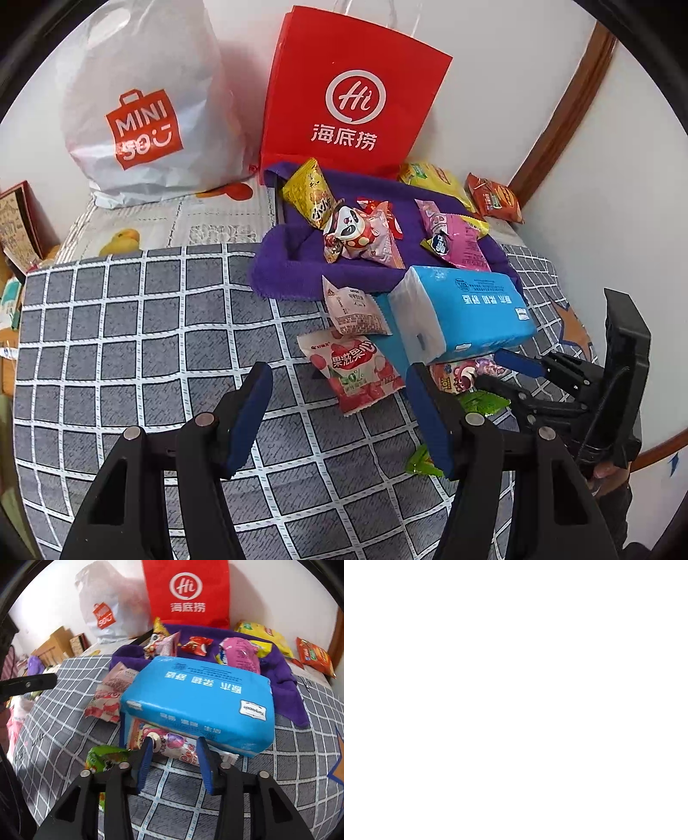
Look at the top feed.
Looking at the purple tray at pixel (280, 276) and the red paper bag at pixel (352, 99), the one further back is the red paper bag.
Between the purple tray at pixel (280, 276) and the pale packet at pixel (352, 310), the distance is seven centimetres.
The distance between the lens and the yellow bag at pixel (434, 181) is forty-four centimetres.
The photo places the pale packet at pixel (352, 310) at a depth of twenty-two centimetres.
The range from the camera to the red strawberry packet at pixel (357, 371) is nineteen centimetres.
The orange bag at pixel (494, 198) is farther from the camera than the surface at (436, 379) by thirty-one centimetres.
